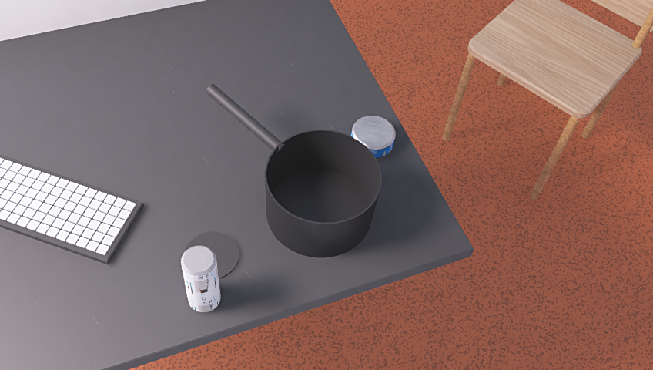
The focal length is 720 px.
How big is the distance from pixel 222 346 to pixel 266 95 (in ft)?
3.094

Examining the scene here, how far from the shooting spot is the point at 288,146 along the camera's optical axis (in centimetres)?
127.4

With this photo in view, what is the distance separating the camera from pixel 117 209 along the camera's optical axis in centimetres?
126.3

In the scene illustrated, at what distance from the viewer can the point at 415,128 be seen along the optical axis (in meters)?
2.662

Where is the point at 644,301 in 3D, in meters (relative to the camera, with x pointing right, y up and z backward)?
(1.025, -0.375, -2.302)

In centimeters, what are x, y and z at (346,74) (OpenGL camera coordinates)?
(4.2, 23.5, -151.8)

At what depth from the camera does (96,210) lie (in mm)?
1262

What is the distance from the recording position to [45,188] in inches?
50.32

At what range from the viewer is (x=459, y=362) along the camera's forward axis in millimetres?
2137

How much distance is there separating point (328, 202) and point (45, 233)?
497mm

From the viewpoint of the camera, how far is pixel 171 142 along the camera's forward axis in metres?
1.379

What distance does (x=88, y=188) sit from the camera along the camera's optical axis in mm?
1288

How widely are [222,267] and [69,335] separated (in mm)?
266

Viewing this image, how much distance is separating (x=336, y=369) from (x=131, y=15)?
114.9 centimetres

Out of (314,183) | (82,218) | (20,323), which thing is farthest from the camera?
(314,183)

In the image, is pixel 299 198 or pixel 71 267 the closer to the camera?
pixel 71 267

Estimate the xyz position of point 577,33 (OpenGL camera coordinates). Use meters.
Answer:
(0.823, 0.495, -2.341)

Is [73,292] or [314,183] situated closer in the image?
[73,292]

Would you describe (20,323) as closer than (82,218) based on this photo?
Yes

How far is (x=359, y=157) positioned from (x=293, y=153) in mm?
119

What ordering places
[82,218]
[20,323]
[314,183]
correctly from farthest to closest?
1. [314,183]
2. [82,218]
3. [20,323]

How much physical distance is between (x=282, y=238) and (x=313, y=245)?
6.4 centimetres

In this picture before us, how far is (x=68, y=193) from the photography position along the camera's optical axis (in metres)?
1.275
